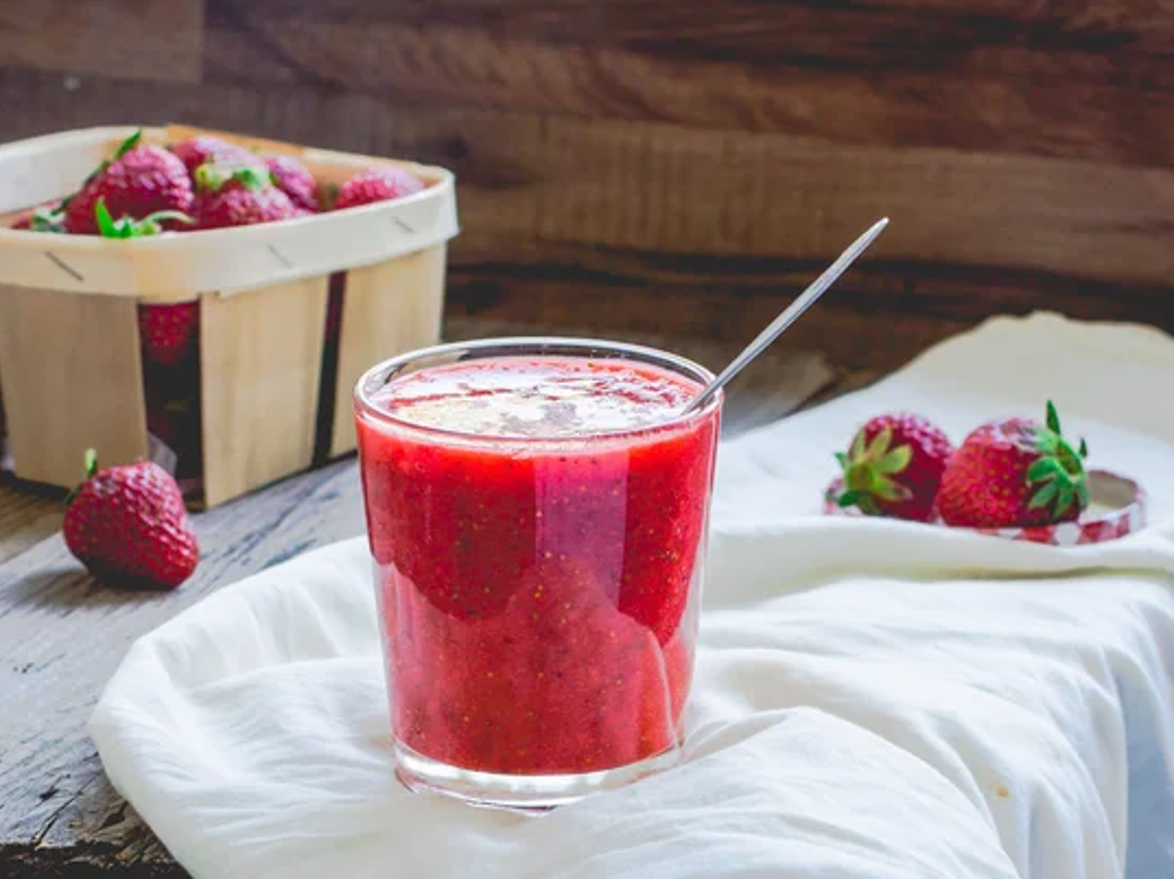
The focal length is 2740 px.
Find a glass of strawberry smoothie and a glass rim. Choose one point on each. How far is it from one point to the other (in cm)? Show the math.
Glass of strawberry smoothie: at (536, 563), depth ≈ 55.8 cm
Glass rim: at (517, 348), depth ≈ 61.5 cm
Offset in the image plane ≈ 4.6 cm
Depth offset = 61.5 - 55.8 = 5.7 cm
Distance = √(offset in the image plane² + depth offset²) = √(4.6² + 5.7²) = 7.3 cm
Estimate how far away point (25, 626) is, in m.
0.67
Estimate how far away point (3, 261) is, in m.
0.76
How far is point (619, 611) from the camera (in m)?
0.57
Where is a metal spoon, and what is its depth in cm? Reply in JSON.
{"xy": [788, 315], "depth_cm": 57.3}
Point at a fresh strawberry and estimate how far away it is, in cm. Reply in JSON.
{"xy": [1015, 475], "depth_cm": 72.3}
